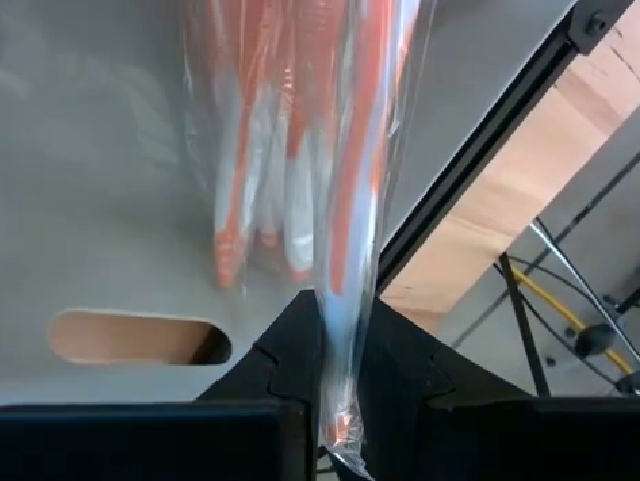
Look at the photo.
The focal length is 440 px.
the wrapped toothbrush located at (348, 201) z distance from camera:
0.09 m
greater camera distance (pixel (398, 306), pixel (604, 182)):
Pixel (604, 182)
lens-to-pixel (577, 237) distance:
2.29 m
